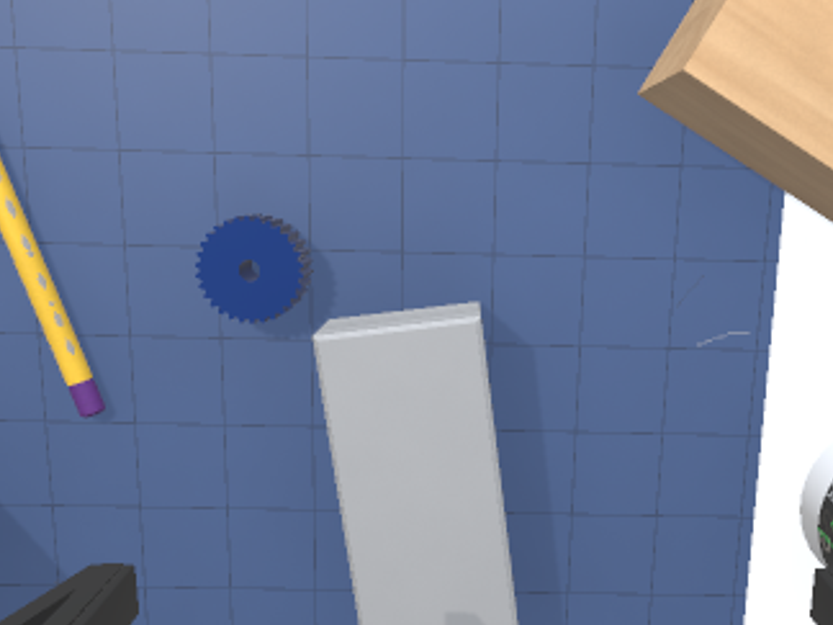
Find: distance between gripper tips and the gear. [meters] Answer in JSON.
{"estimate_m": 0.138}
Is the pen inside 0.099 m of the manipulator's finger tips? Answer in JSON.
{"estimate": false}
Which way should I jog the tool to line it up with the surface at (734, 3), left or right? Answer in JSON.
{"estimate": "right"}
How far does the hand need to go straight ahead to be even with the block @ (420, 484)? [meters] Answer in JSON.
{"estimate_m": 0.098}
